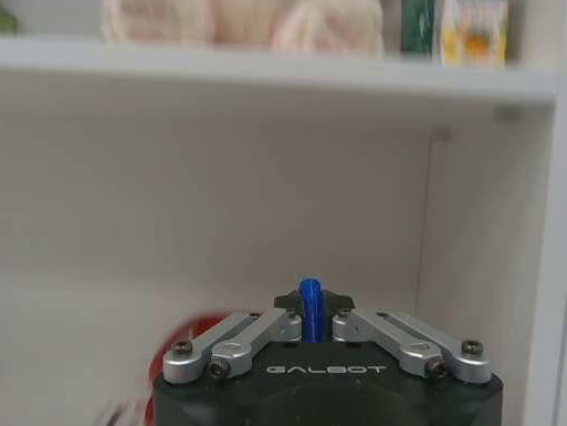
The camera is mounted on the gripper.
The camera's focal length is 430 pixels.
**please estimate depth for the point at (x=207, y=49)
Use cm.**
24.1 centimeters

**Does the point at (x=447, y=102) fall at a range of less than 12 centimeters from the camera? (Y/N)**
N

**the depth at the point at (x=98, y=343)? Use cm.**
50.4 centimeters

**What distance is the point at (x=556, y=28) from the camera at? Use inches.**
9.6 inches

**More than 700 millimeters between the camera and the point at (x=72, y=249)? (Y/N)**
N

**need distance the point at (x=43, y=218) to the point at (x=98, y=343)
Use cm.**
15.7 centimeters

